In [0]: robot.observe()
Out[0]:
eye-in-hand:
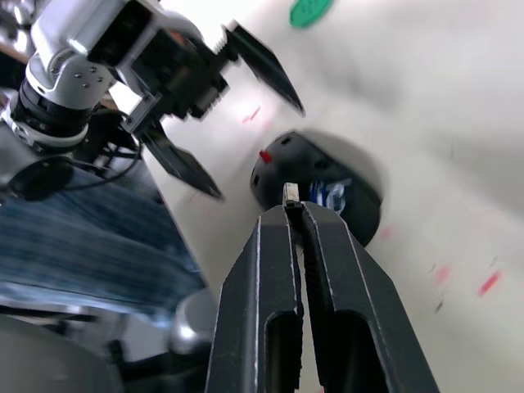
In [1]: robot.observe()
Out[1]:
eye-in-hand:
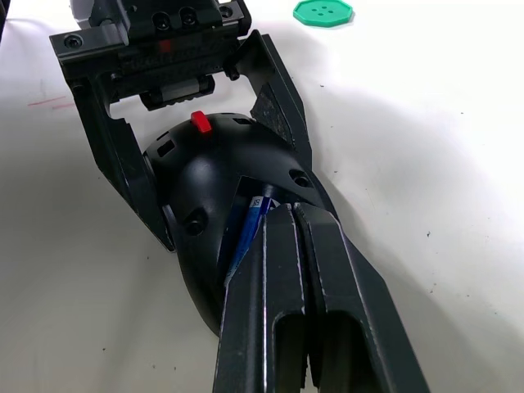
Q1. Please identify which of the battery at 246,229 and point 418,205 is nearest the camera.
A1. the battery at 246,229

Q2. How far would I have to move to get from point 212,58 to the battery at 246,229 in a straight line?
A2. 87 millimetres

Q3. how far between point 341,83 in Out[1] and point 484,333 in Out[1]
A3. 152 millimetres

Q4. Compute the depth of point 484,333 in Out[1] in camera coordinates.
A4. 107 millimetres

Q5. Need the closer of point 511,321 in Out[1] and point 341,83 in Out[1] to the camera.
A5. point 511,321 in Out[1]

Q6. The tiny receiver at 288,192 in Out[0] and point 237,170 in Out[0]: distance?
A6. 181 millimetres

